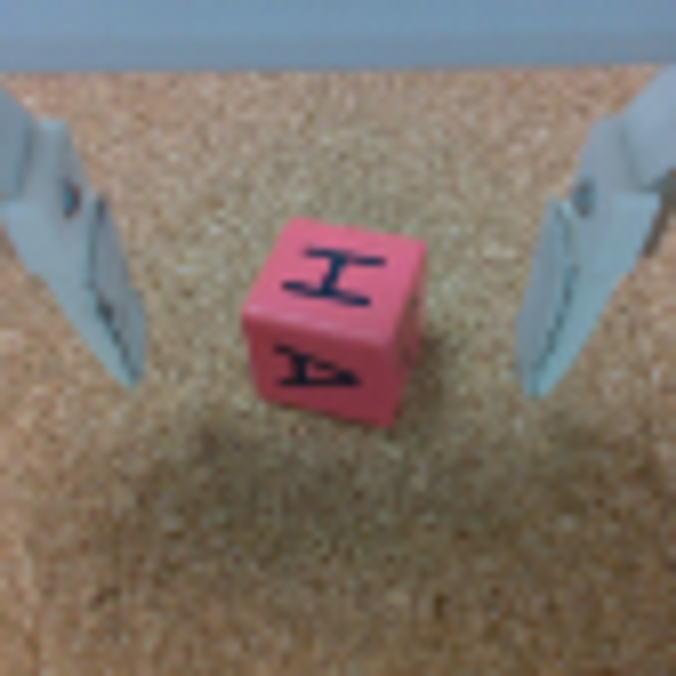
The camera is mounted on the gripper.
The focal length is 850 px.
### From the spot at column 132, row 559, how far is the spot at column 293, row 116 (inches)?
6.3 inches

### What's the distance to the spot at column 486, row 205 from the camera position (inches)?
10.1 inches

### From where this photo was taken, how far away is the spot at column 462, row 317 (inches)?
9.1 inches

